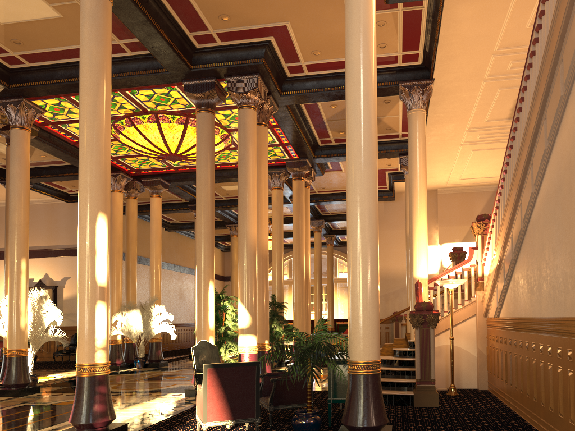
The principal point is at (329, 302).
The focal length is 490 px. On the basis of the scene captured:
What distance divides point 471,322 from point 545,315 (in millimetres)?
3827

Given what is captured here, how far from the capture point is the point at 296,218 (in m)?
13.8

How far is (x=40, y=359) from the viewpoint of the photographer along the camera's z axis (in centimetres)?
1877

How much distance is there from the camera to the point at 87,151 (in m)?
5.74

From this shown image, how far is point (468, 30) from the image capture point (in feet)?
27.7

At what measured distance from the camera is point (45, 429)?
6.48m

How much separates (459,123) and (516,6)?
186 inches

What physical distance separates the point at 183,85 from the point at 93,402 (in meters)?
7.02

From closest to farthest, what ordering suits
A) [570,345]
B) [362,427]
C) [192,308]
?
[570,345] < [362,427] < [192,308]

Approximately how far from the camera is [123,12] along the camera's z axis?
23.3 feet

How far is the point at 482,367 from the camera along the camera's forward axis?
29.7ft

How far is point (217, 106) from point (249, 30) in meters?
3.04

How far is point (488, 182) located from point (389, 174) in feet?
14.1

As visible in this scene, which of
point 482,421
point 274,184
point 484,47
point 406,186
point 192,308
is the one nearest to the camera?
point 482,421

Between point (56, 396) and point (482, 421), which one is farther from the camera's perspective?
point (56, 396)

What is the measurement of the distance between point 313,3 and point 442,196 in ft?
40.5

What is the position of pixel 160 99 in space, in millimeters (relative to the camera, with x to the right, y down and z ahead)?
(-3612, -4364, 10499)

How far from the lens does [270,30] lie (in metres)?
8.12

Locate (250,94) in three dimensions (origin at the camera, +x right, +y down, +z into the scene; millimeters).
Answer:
(-1443, -3850, 9012)

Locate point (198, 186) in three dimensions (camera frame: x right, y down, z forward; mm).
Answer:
(-2425, -2178, 9172)

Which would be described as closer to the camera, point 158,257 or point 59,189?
point 158,257

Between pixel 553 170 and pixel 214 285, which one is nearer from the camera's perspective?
pixel 553 170

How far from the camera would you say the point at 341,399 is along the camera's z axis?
6244 millimetres
